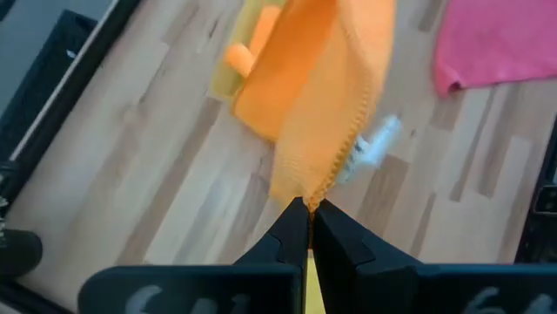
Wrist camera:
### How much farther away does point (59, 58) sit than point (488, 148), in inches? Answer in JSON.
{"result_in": 13.2}

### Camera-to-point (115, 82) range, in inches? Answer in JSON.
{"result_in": 18.5}

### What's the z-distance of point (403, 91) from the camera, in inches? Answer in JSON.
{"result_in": 18.0}

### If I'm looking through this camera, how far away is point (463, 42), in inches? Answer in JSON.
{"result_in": 18.3}

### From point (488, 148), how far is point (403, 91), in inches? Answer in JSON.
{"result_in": 6.2}

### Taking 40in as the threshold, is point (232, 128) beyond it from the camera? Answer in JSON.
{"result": false}

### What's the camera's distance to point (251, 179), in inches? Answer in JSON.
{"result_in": 17.1}

